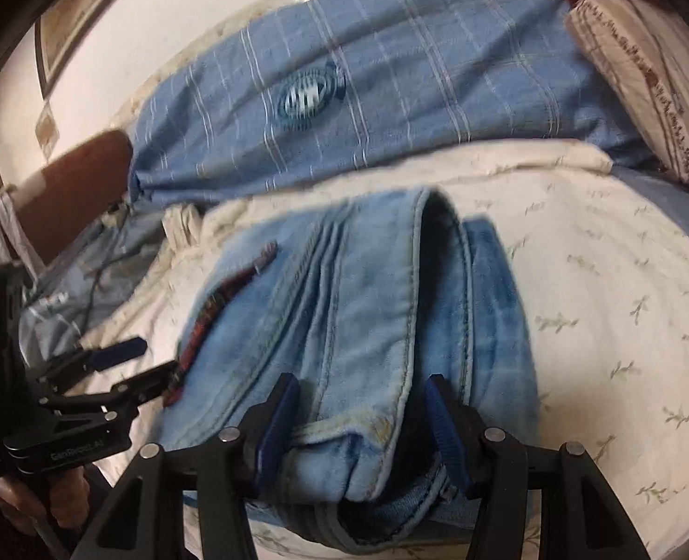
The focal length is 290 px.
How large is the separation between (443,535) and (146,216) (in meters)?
0.739

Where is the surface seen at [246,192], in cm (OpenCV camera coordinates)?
(-18.2, -16.3, 49.1)

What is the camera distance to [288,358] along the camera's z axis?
12.2 centimetres

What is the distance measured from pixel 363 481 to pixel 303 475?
2.1cm

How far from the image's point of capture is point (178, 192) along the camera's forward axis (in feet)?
1.722

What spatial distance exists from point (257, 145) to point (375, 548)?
1.799ft

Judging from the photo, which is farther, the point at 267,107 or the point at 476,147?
the point at 267,107

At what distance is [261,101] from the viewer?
0.466 meters

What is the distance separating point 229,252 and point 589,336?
0.237m

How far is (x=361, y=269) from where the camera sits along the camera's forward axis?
5.39 inches

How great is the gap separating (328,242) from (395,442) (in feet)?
0.348

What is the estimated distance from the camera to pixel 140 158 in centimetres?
53.1

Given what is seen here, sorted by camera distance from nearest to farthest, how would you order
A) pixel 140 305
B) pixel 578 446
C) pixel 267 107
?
1. pixel 578 446
2. pixel 140 305
3. pixel 267 107

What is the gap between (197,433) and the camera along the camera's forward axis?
0.342 ft

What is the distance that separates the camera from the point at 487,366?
11.6 cm

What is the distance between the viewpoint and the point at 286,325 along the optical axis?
0.132 metres

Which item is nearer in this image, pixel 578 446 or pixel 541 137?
pixel 578 446

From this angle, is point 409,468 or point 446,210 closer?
point 409,468

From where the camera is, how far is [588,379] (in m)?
0.097

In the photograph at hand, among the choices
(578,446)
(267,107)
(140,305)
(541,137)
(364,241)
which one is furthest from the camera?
(267,107)

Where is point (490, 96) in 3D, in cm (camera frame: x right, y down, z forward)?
(21.9, -29.2, 33.3)

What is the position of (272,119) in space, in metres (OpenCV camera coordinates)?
(-0.136, -0.298, 0.458)

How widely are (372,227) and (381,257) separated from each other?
0.070 feet
